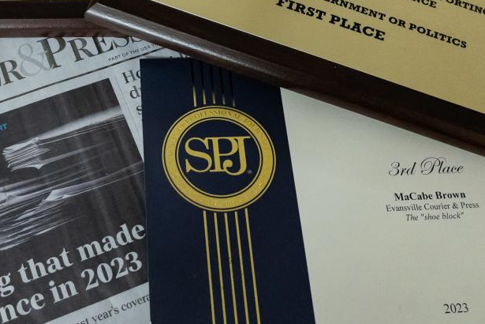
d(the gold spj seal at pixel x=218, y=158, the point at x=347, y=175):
7 centimetres
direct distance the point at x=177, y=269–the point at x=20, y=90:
13 centimetres
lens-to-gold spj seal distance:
38 centimetres
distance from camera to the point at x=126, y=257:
38 centimetres
